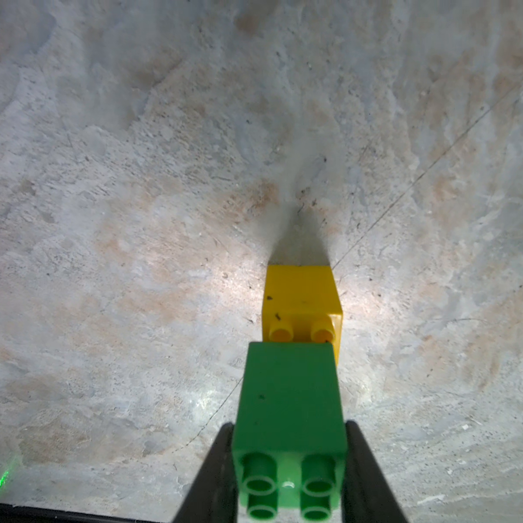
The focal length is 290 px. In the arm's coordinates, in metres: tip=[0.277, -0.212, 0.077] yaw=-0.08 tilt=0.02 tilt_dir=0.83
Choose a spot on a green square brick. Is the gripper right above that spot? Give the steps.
Green square brick: pixel (290, 395)
Where the gripper would land: (289, 433)
Offset right in the image ≈ 0.000 m
Offset up in the image ≈ 0.013 m
Image right, in the arm's axes = (cos(yaw), sin(yaw)) = (cos(-0.08), sin(-0.08)) = (0.997, -0.080)
Image up, in the arm's axes = (-sin(yaw), cos(yaw)) = (0.080, 0.997)
Move = offset right × image right + offset up × image up = 0.000 × (0.997, -0.080) + 0.013 × (0.080, 0.997) = (0.001, 0.013) m
Target = tip + move = (0.277, -0.212) + (0.001, 0.013) = (0.278, -0.199) m
Length of the move = √(0.001² + 0.013²) = 0.013 m
Lined up (within 0.02 m)? 0.013 < 0.02, so yes
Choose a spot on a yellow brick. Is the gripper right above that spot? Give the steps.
Yellow brick: pixel (299, 298)
Where the gripper would land: (289, 433)
Offset right in the image ≈ 0.004 m
Offset up in the image ≈ 0.020 m
Image right, in the arm's axes = (cos(yaw), sin(yaw)) = (cos(-0.08), sin(-0.08)) = (0.997, -0.080)
Image up, in the arm's axes = (-sin(yaw), cos(yaw)) = (0.080, 0.997)
Move = offset right × image right + offset up × image up = 0.004 × (0.997, -0.080) + 0.020 × (0.080, 0.997) = (0.006, 0.020) m
Target = tip + move = (0.277, -0.212) + (0.006, 0.020) = (0.283, -0.192) m
Length of the move = √(0.006² + 0.020²) = 0.021 m
Lined up (within 0.02 m)? 0.021 ≥ 0.02, so no
